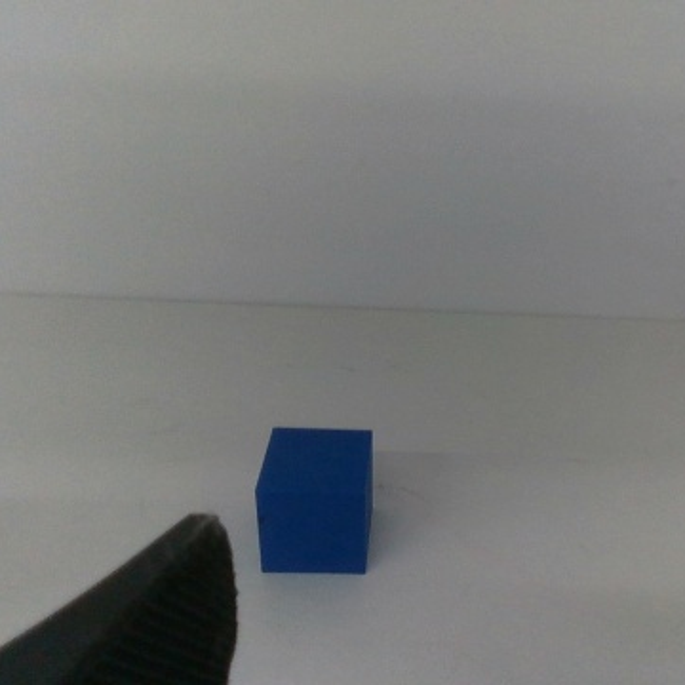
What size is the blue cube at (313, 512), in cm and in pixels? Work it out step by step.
Real span ~ 6.9 cm
Endpoints: (312, 570), (315, 428)
Apparent span = sqrt((315 - 312)**2 + (570 - 428)**2) = 142 px
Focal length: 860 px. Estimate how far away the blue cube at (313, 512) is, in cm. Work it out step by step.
Distance = focal length * real span / apparent span = 860 * 6.9 / 142 = 41.8 cm
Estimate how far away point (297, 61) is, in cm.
59.0
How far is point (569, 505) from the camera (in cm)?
47.1
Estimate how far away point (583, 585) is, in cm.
41.7
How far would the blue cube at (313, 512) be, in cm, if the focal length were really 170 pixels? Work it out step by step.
Distance = focal length * real span / apparent span = 170 * 6.9 / 142 = 8.3 cm
